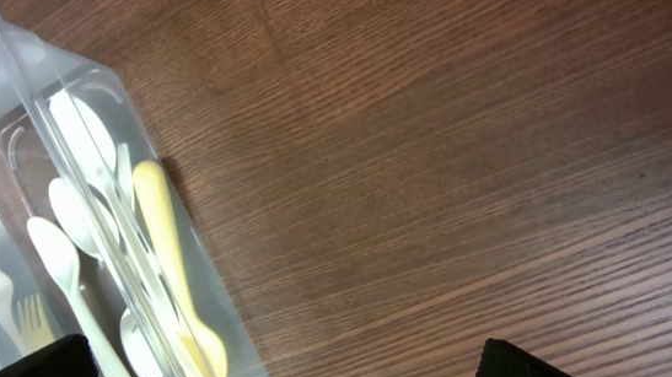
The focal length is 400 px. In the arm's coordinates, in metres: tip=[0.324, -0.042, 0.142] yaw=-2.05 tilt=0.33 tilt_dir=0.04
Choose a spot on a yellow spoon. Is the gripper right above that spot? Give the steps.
Yellow spoon: at (150, 182)
Going straight down, the gripper lands at: (328, 232)
Gap right in the picture ≈ -0.110 m
Gap up in the picture ≈ 0.030 m
Picture right, in the arm's axes = (cos(yaw), sin(yaw)) = (cos(-2.05), sin(-2.05)) = (-0.461, -0.887)
Picture up, in the arm's axes = (-sin(yaw), cos(yaw)) = (0.887, -0.461)
Move = gap right × picture right + gap up × picture up = -0.110 × (-0.461, -0.887) + 0.030 × (0.887, -0.461) = (0.077, 0.084) m
Goal = tip + move = (0.324, -0.042) + (0.077, 0.084) = (0.401, 0.042) m
Distance to move = √(0.077² + 0.084²) = 0.114 m
Lined up (within 0.02 m)? 0.114 ≥ 0.02, so no
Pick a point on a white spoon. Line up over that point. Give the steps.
White spoon: at (55, 248)
Going straight down, the gripper lands at: (328, 232)
Gap right in the picture ≈ -0.181 m
Gap up in the picture ≈ -0.016 m
Picture right, in the arm's axes = (cos(yaw), sin(yaw)) = (cos(-2.05), sin(-2.05)) = (-0.461, -0.887)
Picture up, in the arm's axes = (-sin(yaw), cos(yaw)) = (0.887, -0.461)
Move = gap right × picture right + gap up × picture up = -0.181 × (-0.461, -0.887) + (-0.016) × (0.887, -0.461) = (0.069, 0.168) m
Goal = tip + move = (0.324, -0.042) + (0.069, 0.168) = (0.393, 0.126) m
Distance to move = √(0.069² + 0.168²) = 0.182 m
Lined up to begin with (within 0.02 m)? 0.182 ≥ 0.02, so no
